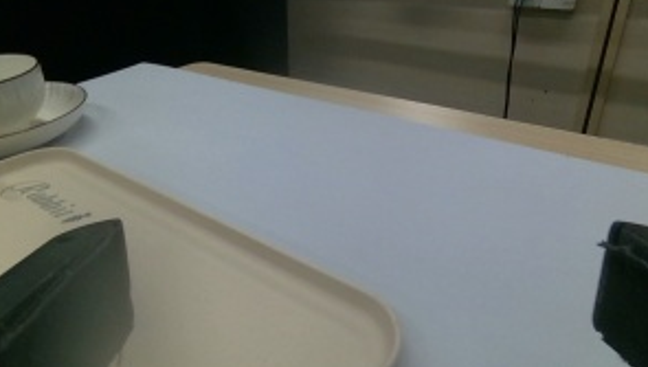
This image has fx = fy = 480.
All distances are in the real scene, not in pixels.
Compute the norm of the vector from the spot at (34,148) to the spot at (291,365). Approx. 35.8cm.
What distance is the spot at (559,108) from the camera at? Approx. 144.9cm.
Need to know if the spot at (273,143) is further from the camera than the spot at (291,365). (Y/N) Y.
If you measured straight from the spot at (556,339) to the spot at (273,143) with a ruler, what would you get? Approx. 28.5cm.
Pick the nearer of the spot at (385,91) and the spot at (34,148). The spot at (34,148).
Estimate the camera's range to the spot at (556,339). Approx. 22.7cm.
